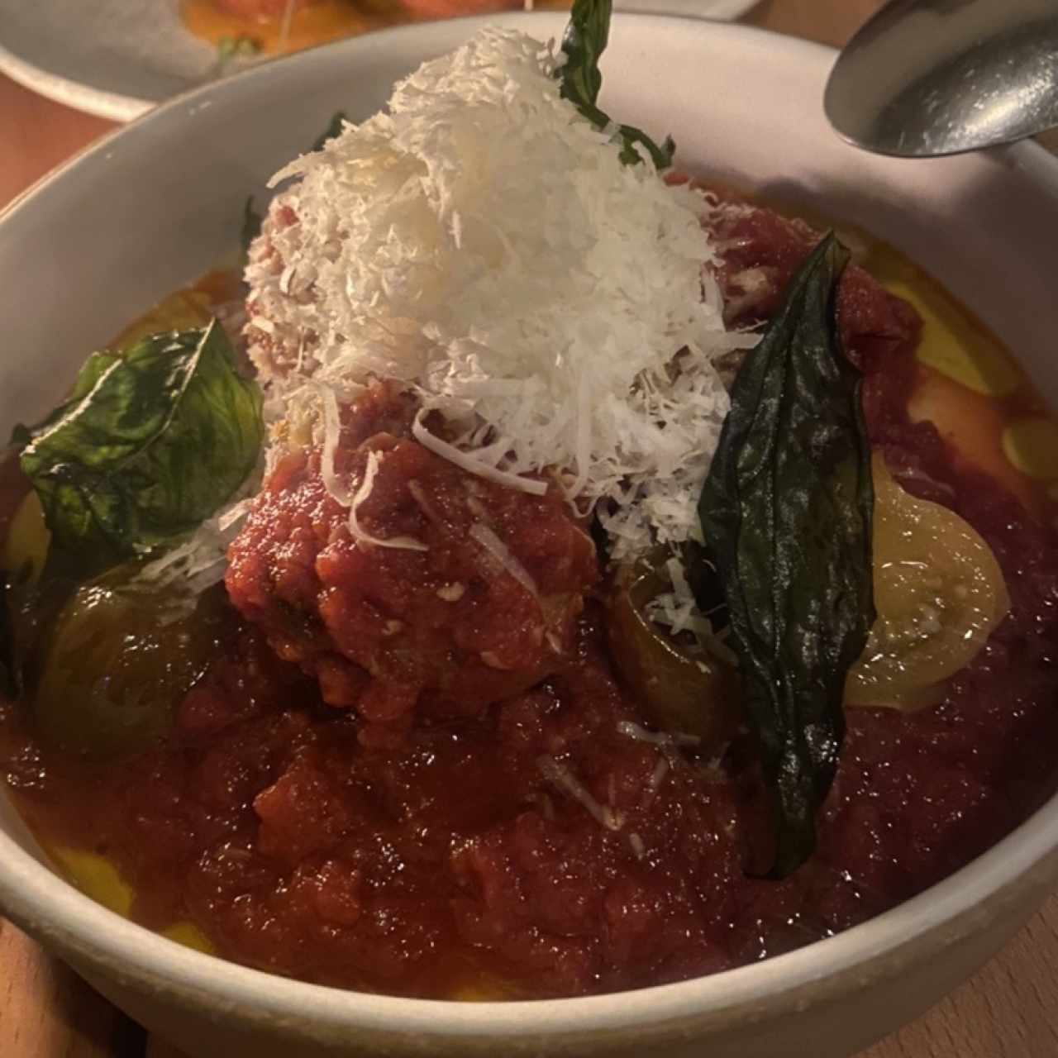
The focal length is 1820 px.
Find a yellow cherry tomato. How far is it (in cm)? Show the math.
Position in the image: (924, 600)
Endpoints: (911, 707), (934, 505)
Size in the image = sqrt((934 - 911)^2 + (707 - 505)^2) = 203 px
Physical size ≈ 2.8 cm
Depth = focal length * physical size / size in the image = 1820 * 2.8 / 203 = 25.1 cm
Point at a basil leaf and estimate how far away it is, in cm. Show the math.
Position in the image: (793, 546)
Endpoints: (793, 869), (831, 234)
Size in the image = sqrt((831 - 793)^2 + (869 - 234)^2) = 636 px
Physical size ≈ 8.6 cm
Depth = focal length * physical size / size in the image = 1820 * 8.6 / 636 = 24.6 cm
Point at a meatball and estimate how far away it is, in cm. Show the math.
Position in the image: (417, 590)
Endpoints: (245, 527), (573, 626)
Size in the image = sqrt((573 - 245)^2 + (626 - 527)^2) = 343 px
Physical size ≈ 4.4 cm
Depth = focal length * physical size / size in the image = 1820 * 4.4 / 343 = 23.3 cm
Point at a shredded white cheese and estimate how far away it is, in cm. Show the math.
Position in the image: (505, 291)
Endpoints: (327, 143), (707, 460)
Size in the image = sqrt((707 - 327)^2 + (460 - 143)^2) = 495 px
Physical size ≈ 6.6 cm
Depth = focal length * physical size / size in the image = 1820 * 6.6 / 495 = 24.3 cm
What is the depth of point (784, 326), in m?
0.259
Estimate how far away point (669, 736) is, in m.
0.247
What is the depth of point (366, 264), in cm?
24.2
